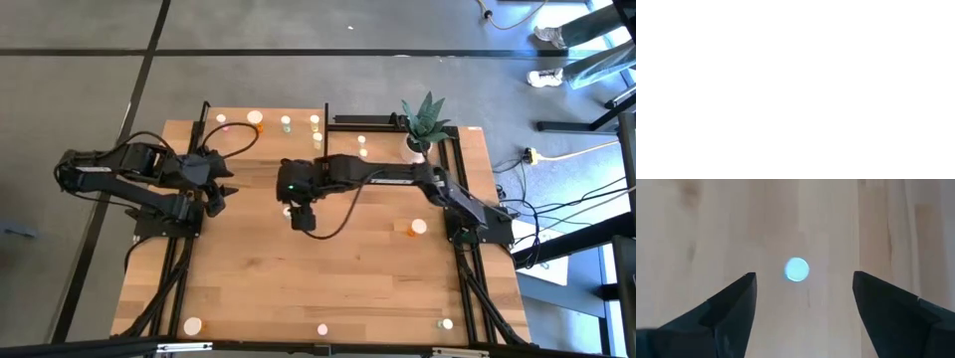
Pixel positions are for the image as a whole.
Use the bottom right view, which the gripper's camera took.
teleop here, will the white cap at (797,269) fit between the pads at 10mm open? Return JSON. Answer: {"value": false}
